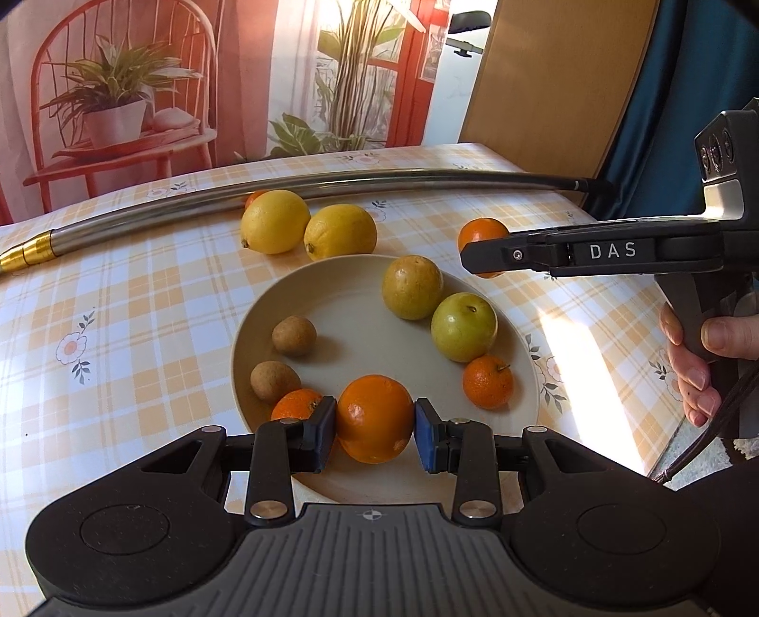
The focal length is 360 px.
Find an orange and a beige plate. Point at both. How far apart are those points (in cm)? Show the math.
Orange: pixel (374, 418), depth ≈ 13.6 cm
Beige plate: pixel (360, 332), depth ≈ 25.4 cm
Gap across the image ≈ 3.2 cm
Depth gap = 25.4 - 13.6 = 11.8 cm
Straight-line distance = √(gap across the image² + depth gap²) = √(3.2² + 11.8²) = 12.2 cm
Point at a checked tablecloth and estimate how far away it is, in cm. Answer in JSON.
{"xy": [118, 303], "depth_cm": 23.8}
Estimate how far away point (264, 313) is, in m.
0.228
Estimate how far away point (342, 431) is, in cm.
14.0
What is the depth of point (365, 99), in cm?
68.5
